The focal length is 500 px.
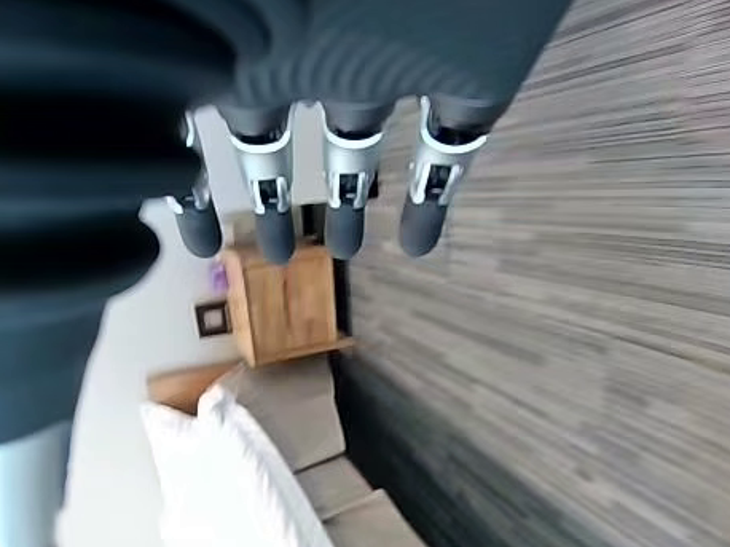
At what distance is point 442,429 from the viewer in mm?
1304

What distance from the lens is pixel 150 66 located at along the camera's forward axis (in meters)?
0.059

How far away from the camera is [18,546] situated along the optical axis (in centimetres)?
14.9

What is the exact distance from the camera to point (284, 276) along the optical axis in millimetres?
1590

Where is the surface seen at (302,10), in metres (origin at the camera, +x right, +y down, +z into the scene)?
(-0.008, -0.033, 0.067)

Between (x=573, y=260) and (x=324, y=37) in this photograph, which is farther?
(x=573, y=260)

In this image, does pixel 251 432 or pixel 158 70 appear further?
pixel 251 432

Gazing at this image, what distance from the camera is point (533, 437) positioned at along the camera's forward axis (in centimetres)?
100.9

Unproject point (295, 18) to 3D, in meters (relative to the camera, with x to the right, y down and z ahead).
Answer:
(-0.009, -0.033, 0.069)

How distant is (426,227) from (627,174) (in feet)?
2.363

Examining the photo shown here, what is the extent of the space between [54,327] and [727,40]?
2.550 feet

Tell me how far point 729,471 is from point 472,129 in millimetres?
783

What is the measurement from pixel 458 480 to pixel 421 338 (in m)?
0.369

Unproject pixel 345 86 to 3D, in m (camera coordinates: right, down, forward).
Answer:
(-0.004, -0.031, 0.090)

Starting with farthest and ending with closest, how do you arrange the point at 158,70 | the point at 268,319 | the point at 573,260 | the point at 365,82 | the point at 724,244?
the point at 268,319 → the point at 573,260 → the point at 724,244 → the point at 365,82 → the point at 158,70

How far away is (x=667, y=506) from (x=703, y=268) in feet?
1.153

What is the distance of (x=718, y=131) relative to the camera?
26.60 inches

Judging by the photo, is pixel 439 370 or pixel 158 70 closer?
pixel 158 70

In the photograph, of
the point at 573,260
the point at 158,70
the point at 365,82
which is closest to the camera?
the point at 158,70

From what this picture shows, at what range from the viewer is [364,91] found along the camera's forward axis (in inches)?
3.62

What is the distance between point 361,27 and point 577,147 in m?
0.858

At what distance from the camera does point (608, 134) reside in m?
0.807

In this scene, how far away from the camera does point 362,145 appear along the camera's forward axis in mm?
145
